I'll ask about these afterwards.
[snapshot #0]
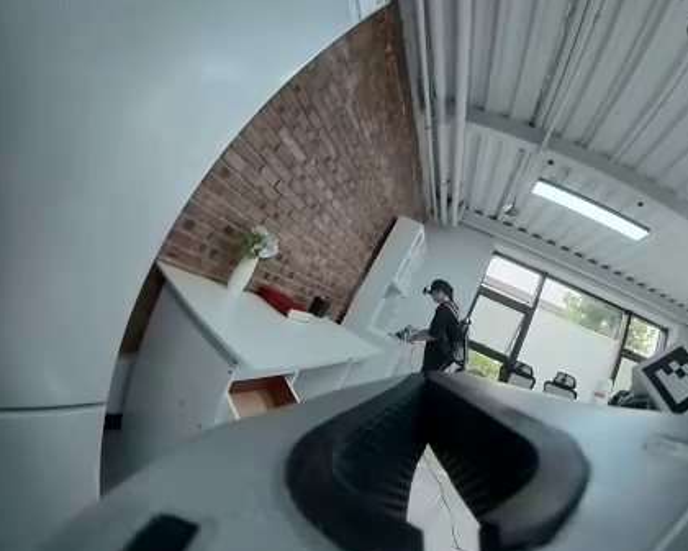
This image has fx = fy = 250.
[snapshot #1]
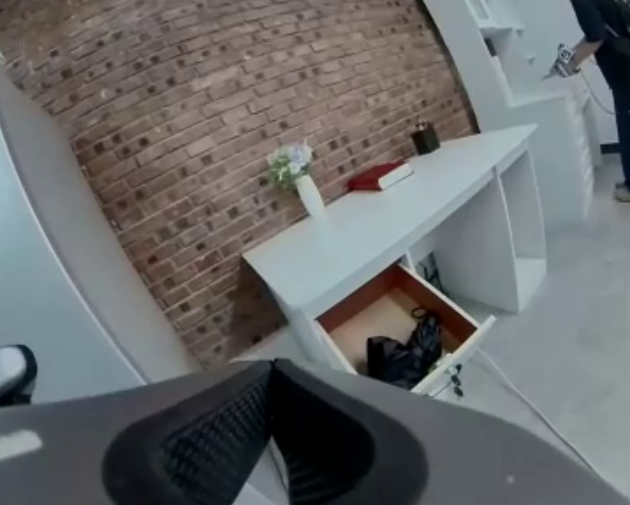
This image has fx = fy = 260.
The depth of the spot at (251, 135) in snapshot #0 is 95 cm.
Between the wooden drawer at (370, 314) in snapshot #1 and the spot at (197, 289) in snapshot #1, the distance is 69 cm.
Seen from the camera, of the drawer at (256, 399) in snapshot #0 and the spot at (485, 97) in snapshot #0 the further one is the spot at (485, 97) in snapshot #0.
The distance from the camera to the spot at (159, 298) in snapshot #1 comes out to 96 cm.
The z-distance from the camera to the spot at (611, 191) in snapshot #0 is 140 cm.
